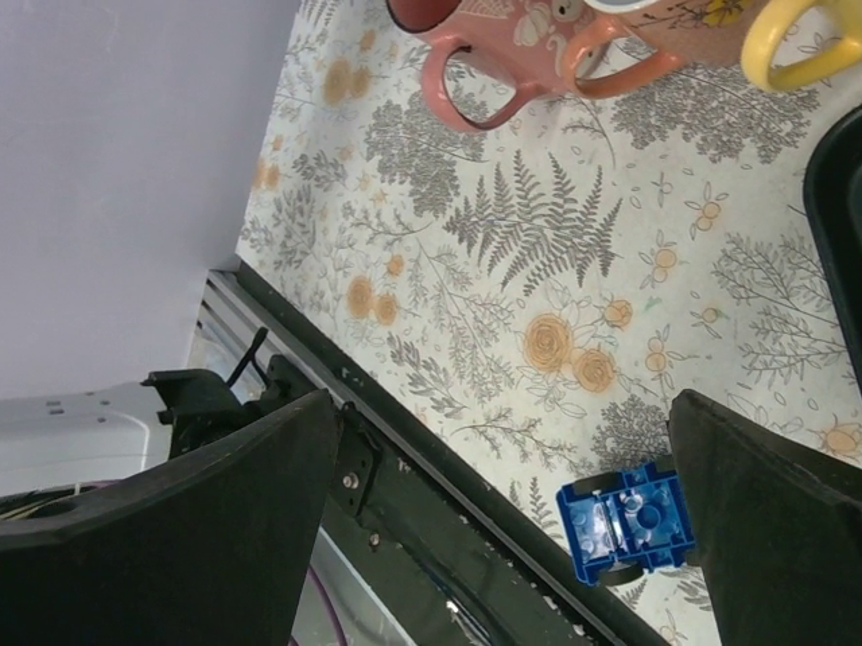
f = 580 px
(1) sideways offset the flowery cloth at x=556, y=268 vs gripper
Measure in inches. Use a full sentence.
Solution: Taken left-right from the claw, the flowery cloth is located 1.4 in right.
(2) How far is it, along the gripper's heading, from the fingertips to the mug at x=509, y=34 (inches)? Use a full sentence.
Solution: To be level with the mug at x=509, y=34, the gripper must still advance 9.8 in.
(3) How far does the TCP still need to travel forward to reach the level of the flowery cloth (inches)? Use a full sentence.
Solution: Looking down the gripper's axis, the fingertips are behind the flowery cloth by 7.9 in.
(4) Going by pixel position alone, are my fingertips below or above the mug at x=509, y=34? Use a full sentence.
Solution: In the photo, the fingertips are below the mug at x=509, y=34.
